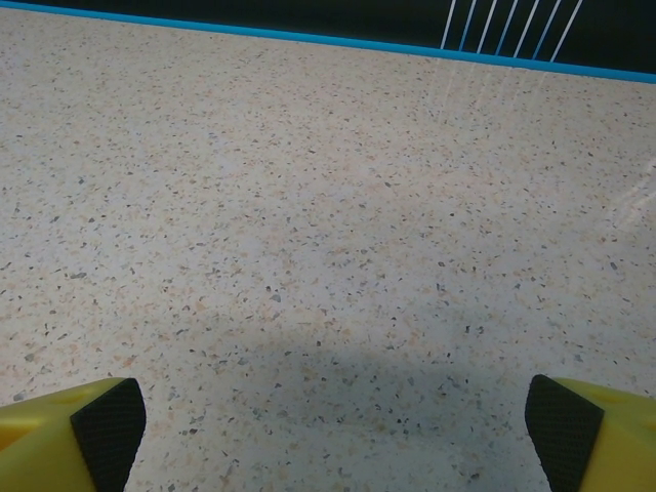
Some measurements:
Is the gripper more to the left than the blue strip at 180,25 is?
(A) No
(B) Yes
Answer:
A
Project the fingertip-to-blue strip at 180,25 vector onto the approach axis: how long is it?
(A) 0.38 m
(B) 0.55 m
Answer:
A
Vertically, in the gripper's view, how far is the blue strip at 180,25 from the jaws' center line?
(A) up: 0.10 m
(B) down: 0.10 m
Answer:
A
